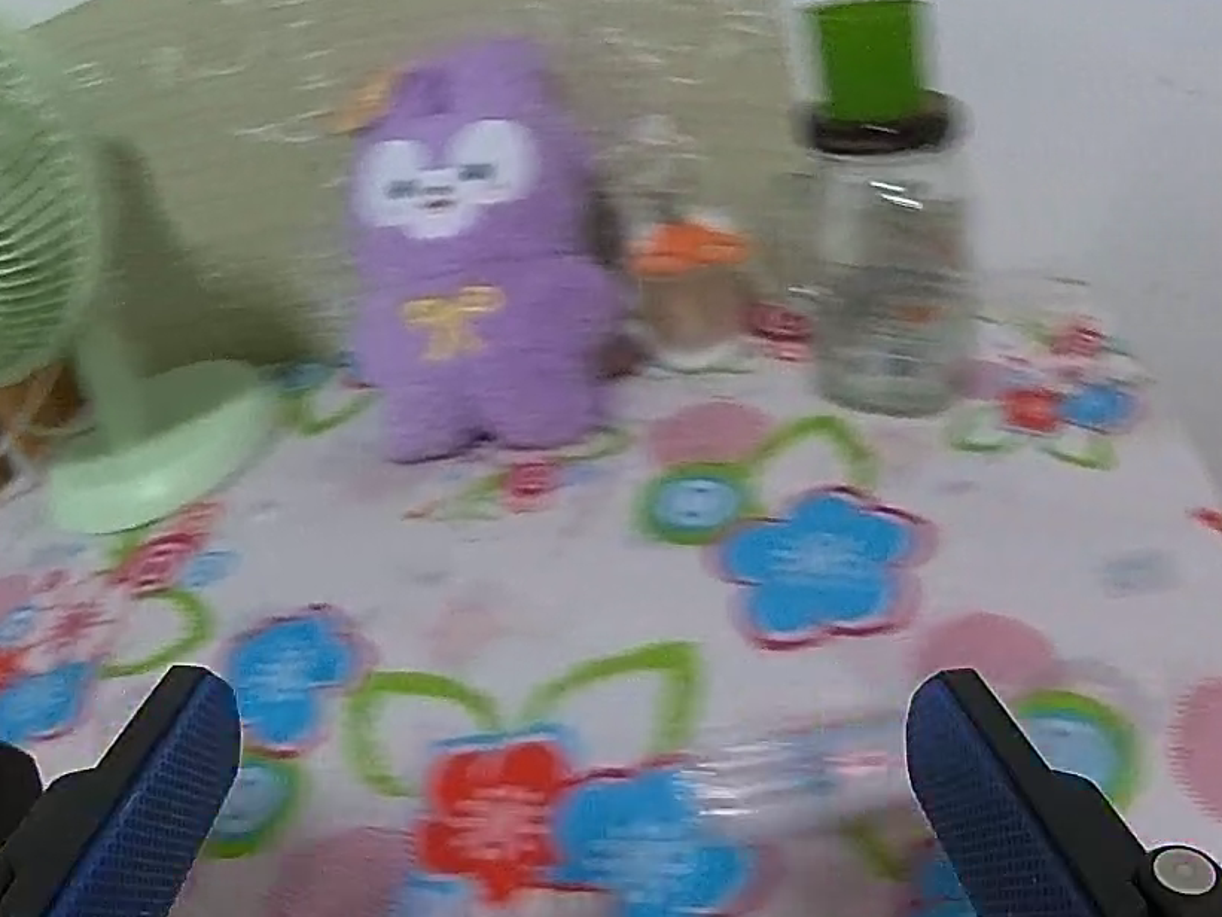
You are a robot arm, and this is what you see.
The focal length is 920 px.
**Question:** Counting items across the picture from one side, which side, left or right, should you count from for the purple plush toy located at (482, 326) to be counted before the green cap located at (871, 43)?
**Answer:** left

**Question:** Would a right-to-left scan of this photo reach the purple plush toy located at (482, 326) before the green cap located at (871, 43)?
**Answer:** no

